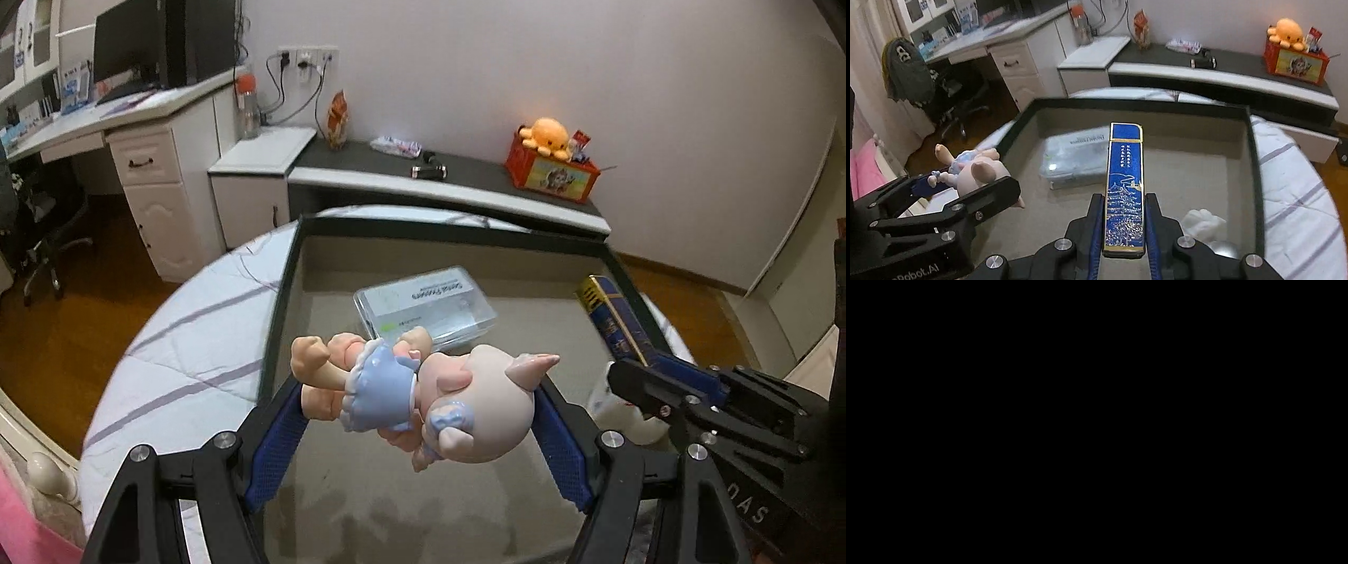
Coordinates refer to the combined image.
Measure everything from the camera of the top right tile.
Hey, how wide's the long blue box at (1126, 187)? A grasp on the long blue box at (1126, 187) requires a jaw opening of about 1.9 cm.
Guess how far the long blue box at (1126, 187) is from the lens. The distance from the camera to the long blue box at (1126, 187) is 11.4 cm.
